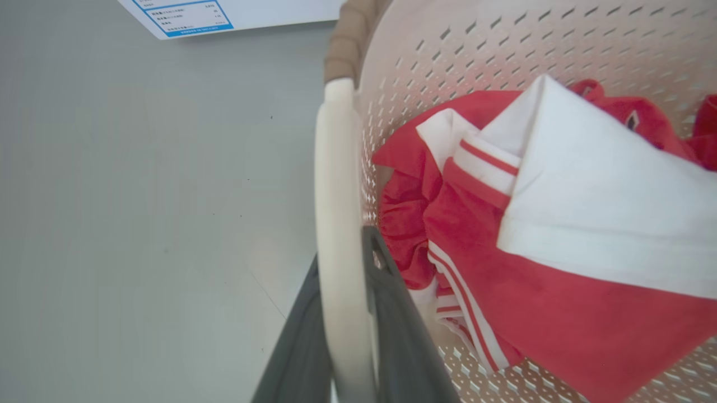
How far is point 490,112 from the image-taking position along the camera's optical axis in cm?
17.2

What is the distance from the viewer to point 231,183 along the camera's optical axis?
0.231 m

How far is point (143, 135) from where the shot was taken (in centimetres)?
23.3

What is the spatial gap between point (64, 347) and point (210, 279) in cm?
16.1

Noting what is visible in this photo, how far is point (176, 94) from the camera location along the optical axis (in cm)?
23.3

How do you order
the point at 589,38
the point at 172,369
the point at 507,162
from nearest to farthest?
the point at 507,162
the point at 589,38
the point at 172,369

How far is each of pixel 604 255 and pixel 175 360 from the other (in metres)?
0.314

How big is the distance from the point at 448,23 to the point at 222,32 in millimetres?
201

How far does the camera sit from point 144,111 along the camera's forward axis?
23.3 cm

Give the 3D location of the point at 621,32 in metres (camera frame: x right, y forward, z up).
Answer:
(0.151, 0.148, 0.092)

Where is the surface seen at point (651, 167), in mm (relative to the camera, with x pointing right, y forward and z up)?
(125, 111, 10)

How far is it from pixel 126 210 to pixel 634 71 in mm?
407

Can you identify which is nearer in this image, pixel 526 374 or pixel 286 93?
pixel 526 374

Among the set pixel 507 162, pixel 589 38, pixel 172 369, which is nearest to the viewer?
pixel 507 162

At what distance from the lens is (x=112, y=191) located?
0.233 meters

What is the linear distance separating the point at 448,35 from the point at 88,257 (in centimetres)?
33.1

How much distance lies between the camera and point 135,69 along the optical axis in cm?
23.4

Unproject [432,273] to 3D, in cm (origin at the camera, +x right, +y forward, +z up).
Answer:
(5.2, 18.9, -5.7)

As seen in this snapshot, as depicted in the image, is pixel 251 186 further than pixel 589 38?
Yes

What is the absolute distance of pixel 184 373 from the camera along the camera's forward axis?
0.230 m

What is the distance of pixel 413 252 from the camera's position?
7.25 inches

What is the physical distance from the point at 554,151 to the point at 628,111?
10.4 centimetres

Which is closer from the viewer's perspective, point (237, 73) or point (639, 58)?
point (639, 58)
